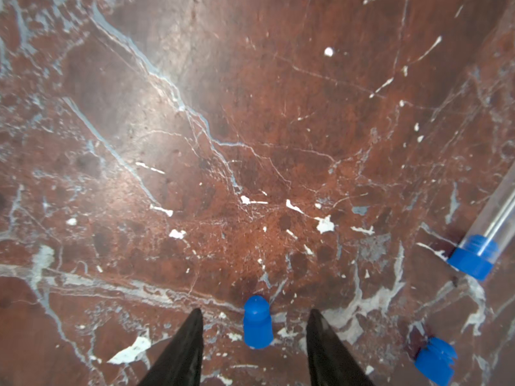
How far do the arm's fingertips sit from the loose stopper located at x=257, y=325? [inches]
Straight-line range from the fingertips to the loose stopper located at x=257, y=325: 1.1 in.

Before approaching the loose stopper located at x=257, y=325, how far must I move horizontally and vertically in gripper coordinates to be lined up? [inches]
Aligning the claw with the loose stopper located at x=257, y=325 in gripper coordinates takes 0.1 in right and 1.0 in down.

